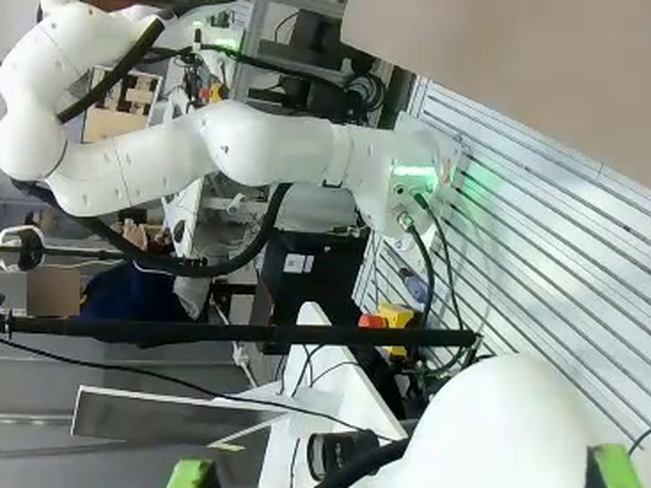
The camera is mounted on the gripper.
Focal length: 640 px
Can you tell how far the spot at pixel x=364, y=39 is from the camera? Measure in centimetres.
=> 110.0
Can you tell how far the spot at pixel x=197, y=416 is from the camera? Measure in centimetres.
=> 106.8
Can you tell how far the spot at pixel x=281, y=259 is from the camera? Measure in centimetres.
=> 257.8
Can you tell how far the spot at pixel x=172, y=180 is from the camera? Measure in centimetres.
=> 94.9
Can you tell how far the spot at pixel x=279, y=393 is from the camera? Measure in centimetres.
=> 138.0
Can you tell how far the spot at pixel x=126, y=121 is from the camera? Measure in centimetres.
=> 334.8
